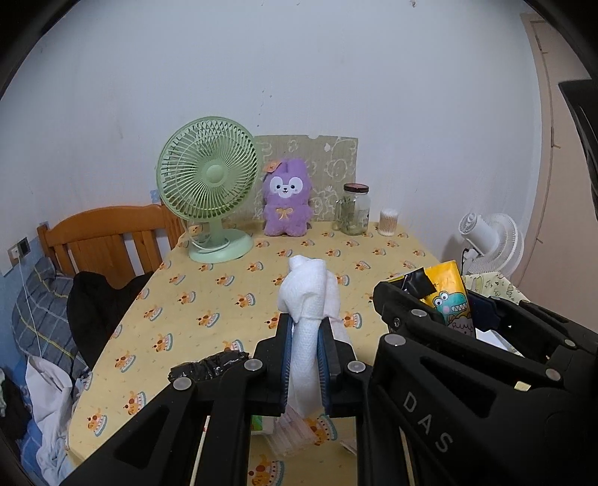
Prompt: The yellow table seen at column 239, row 284 — depth? (in cm)
Response: 44.3 cm

Prompt: In this image, is the folded white cloth seen at column 308, row 299 over 20 cm away from the camera?
Response: no

Prompt: In this image, is the point at column 329, row 342 over 3.9 cm away from the camera?
Response: yes

Prompt: what depth is the point at column 386, row 123 at
(in cm)
Response: 60.0 cm

Prompt: I want to know how far the point at column 366, row 334 is from the camera. (in cm)
Response: 32.9 cm

Prompt: Which is nearer to the camera, would you say: the point at column 202, row 363 or the point at column 336, row 187?
Response: the point at column 202, row 363

Prompt: Compute the depth of the point at column 355, row 70 in camera coordinates. (in cm)
Response: 50.8 cm

